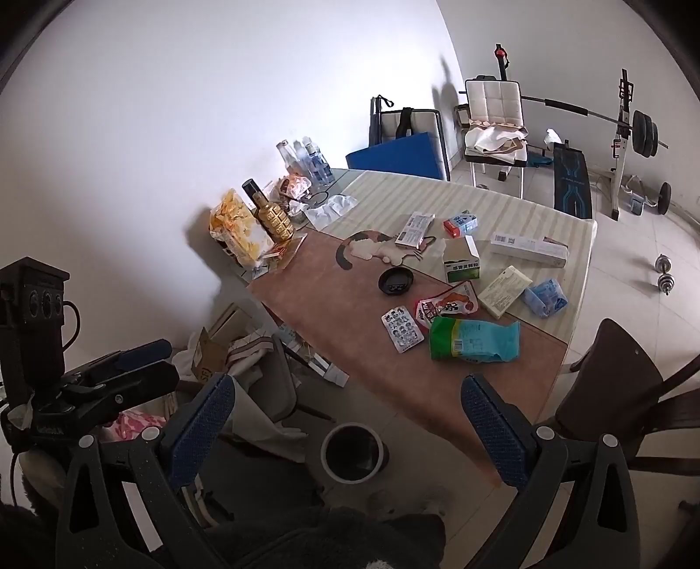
Q: If the image were cropped to keep only x < width / 2, would the blue packet at (545, 299) be cut out?
A: yes
Q: Suppose the blue packet at (545, 299) gets flicked horizontally so it crosses the whole picture before leaving. Does it go right or left?
A: left
Q: Suppose a leash fixed at the camera lets a toy go as far as the black lid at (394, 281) at most. Could the toy get to the blue packet at (545, 299)?
A: yes
